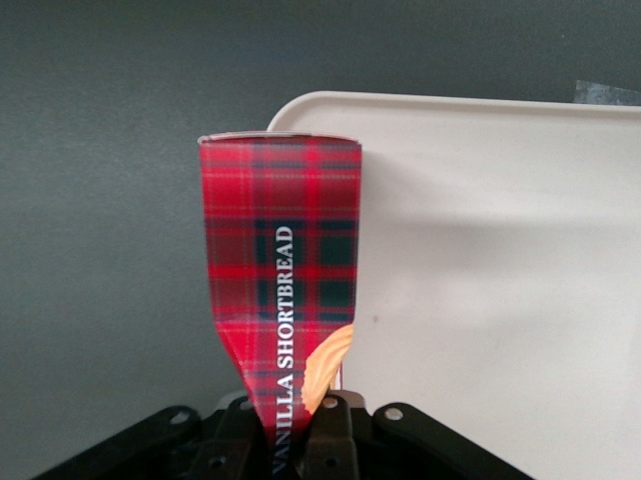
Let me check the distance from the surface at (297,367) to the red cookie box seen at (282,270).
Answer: roughly 2.8 centimeters
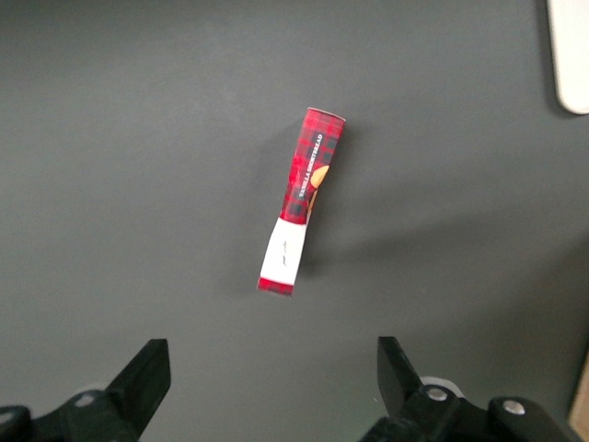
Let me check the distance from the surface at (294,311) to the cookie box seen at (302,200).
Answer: roughly 21.5 centimeters
